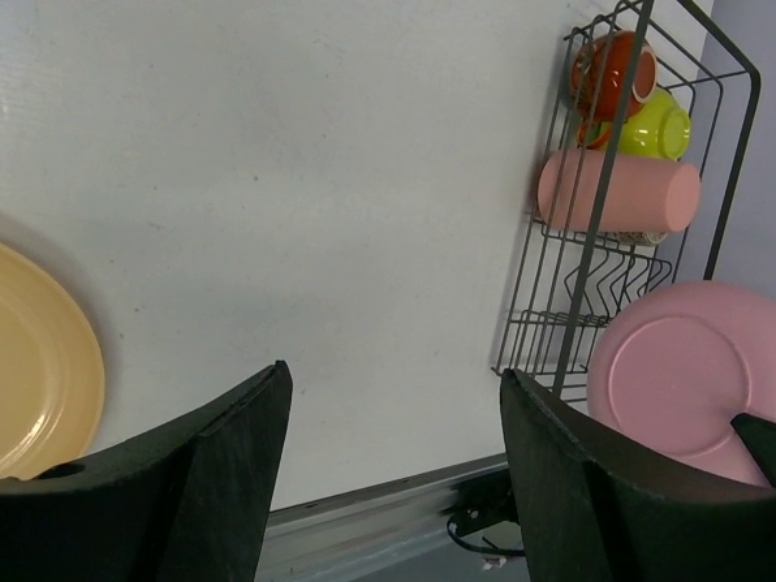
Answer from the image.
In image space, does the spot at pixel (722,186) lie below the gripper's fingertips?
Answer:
no
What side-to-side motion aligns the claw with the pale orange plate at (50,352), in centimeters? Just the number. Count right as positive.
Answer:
-22.0
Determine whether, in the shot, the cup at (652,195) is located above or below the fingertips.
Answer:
above
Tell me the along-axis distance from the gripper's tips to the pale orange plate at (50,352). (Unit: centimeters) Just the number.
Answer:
9.6
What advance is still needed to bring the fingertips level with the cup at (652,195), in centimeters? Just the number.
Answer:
28.1
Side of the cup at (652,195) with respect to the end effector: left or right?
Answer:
right
